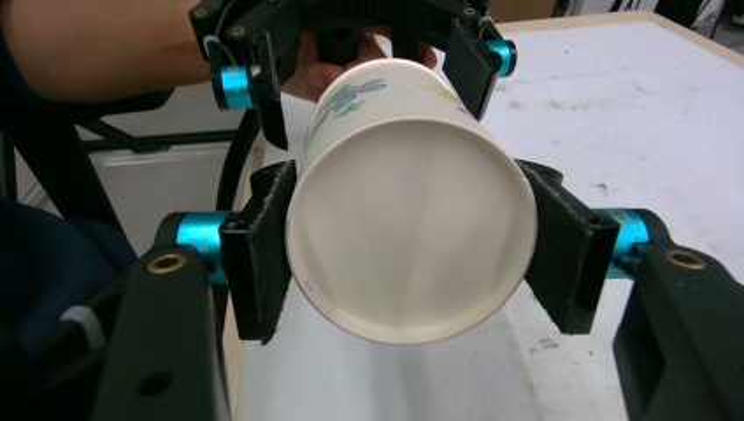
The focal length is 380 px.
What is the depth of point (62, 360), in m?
0.062
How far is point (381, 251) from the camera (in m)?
0.085
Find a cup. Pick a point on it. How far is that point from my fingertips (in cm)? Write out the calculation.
Where the fingertips would meet: at (401, 232), depth ~ 11.2 cm
Cup: at (411, 216), depth ~ 8.2 cm
Forward = object depth - fingertip depth = 8.2 - 11.2 = -3.0 cm
Right of the fingertips ~ 0.0 cm
Down from the fingertips ~ -0.5 cm
Straight-line distance = sqrt(forward**2 + right**2 + down**2) = sqrt((-3.0)**2 + 0.0**2 + (-0.5)**2) = 3.0 cm
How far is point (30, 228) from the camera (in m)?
0.278
